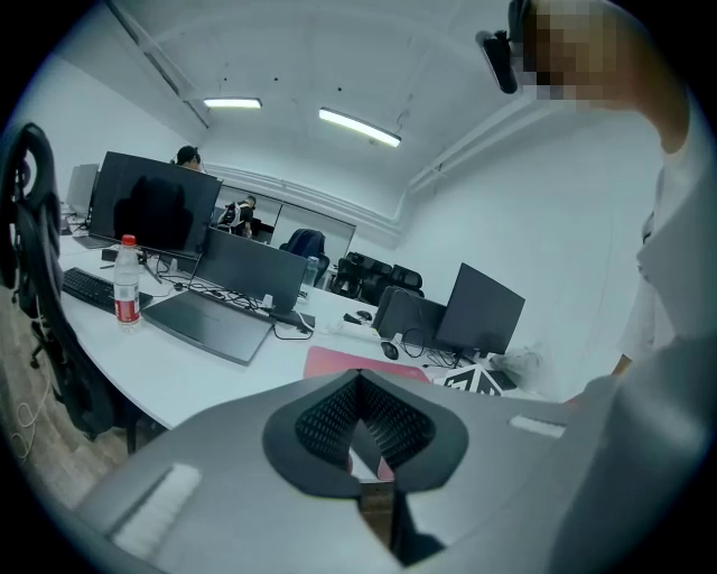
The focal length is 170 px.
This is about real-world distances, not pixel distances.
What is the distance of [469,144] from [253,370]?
2.853 m

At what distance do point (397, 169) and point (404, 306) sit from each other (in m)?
3.504

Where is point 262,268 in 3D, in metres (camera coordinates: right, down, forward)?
(-0.390, -0.076, 0.649)

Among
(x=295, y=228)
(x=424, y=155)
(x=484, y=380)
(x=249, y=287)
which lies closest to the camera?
(x=484, y=380)

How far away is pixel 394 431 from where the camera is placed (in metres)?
0.070

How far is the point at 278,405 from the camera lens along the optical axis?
6.3 centimetres

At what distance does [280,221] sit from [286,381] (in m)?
3.918

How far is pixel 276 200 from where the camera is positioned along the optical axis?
3.417m

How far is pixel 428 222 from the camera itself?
2660mm

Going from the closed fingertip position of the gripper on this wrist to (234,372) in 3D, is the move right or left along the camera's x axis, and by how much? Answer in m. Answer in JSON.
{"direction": "left", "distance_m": 0.281}

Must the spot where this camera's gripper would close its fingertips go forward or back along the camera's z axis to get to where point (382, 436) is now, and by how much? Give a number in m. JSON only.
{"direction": "back", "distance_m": 0.032}

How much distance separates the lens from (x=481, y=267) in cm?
144.1

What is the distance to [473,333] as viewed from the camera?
0.721m

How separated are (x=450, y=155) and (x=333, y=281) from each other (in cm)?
272.6

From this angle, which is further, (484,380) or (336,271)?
(336,271)

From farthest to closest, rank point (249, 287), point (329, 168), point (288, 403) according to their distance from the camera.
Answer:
point (329, 168)
point (249, 287)
point (288, 403)

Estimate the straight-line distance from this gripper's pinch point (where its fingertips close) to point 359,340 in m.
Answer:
0.619

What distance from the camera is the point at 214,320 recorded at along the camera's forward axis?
407mm

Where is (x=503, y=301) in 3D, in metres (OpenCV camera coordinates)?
(0.772, 0.075, 0.726)

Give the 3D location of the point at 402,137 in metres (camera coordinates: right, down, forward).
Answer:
(0.768, -2.494, 2.231)

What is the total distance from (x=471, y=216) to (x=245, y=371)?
2.393 metres

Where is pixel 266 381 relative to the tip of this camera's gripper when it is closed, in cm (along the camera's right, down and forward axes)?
(-21.2, 16.2, 21.7)

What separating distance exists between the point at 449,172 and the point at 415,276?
90.97 inches

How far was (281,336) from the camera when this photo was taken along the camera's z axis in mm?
524

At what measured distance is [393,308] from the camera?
0.749 meters

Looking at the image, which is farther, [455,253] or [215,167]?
[215,167]

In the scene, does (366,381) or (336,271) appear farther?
(336,271)
